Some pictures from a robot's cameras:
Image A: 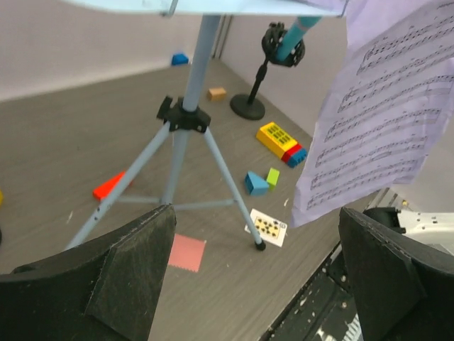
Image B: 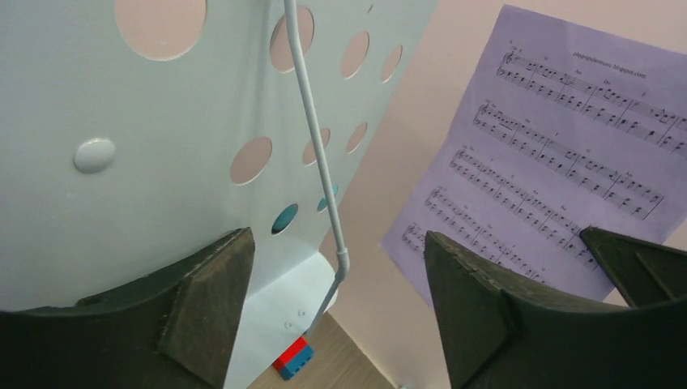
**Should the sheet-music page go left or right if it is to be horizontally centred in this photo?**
Left.

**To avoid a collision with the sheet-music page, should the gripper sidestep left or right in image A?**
Left.

